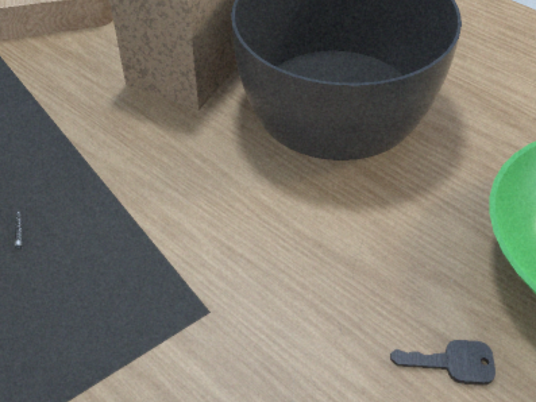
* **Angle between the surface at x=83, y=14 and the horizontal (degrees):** 90
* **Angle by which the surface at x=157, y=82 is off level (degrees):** 90
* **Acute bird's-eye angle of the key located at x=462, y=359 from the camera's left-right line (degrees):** 4
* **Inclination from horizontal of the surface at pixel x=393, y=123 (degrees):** 80
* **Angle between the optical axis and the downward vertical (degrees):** 41
